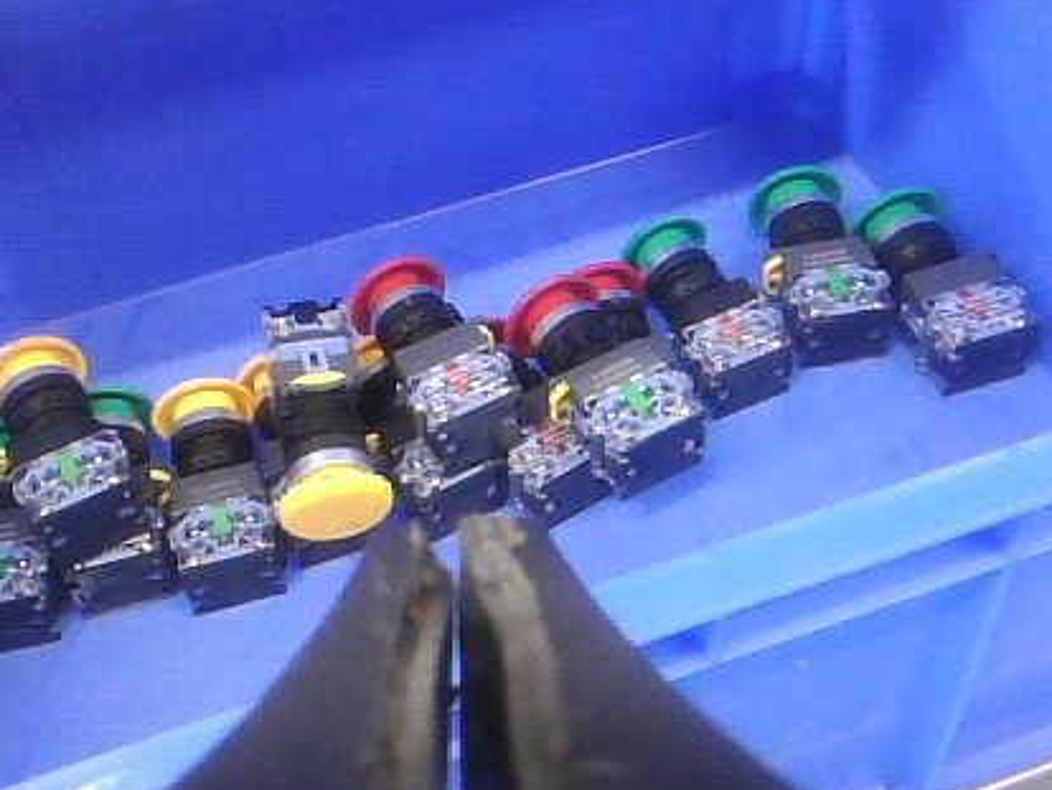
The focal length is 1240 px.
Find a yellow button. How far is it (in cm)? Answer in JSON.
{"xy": [341, 496], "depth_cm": 39.8}
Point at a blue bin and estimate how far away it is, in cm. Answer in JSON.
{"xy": [501, 44], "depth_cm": 50.8}
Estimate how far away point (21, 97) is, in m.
0.46
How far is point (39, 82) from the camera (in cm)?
45.8
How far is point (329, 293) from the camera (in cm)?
53.0
